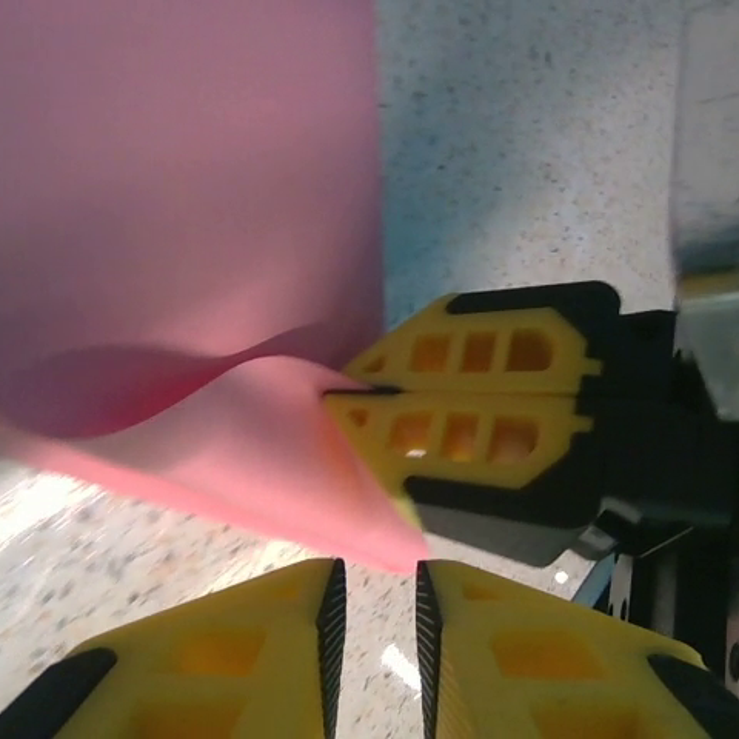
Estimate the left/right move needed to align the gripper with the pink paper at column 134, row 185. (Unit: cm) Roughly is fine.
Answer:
left by 4 centimeters
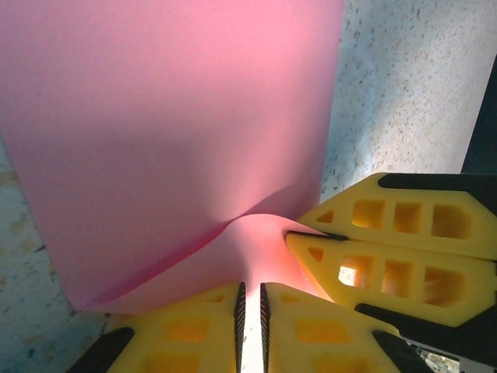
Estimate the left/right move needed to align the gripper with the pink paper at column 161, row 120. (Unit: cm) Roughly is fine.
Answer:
left by 2 centimeters
